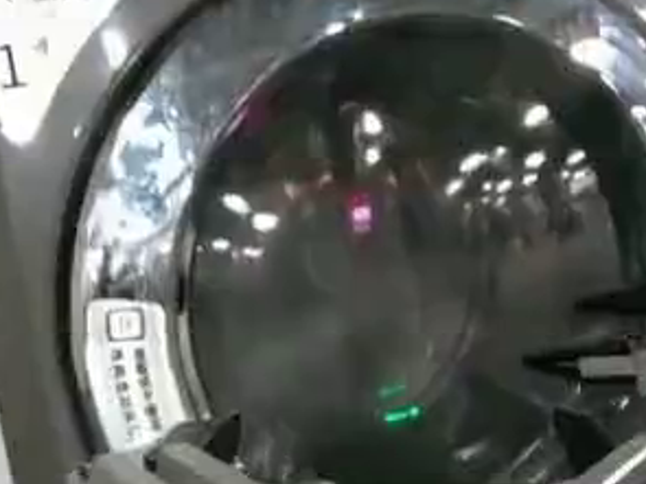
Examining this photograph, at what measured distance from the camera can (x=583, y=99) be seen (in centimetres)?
59.6

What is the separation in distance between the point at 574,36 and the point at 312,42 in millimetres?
220

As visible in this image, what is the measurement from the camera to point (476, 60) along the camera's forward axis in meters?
0.590

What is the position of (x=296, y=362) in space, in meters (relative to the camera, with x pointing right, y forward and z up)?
(-0.020, 0.567, -0.094)

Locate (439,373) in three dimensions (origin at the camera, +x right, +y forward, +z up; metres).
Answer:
(0.096, 0.589, -0.108)

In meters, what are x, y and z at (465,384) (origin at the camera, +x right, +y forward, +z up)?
(0.119, 0.595, -0.118)

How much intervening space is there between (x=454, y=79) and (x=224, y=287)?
25.1 cm

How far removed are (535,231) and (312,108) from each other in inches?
8.41

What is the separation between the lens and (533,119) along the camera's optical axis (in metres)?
0.604

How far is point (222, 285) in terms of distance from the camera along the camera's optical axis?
558 millimetres

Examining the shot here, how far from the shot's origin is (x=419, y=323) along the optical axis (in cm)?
58.5

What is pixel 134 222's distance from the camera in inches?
21.08

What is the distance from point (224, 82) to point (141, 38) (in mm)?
66

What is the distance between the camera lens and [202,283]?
554 millimetres

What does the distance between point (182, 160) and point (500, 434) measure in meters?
0.340

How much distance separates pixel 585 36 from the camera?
1.929 feet

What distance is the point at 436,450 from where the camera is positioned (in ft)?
1.937

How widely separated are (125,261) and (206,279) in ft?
0.198
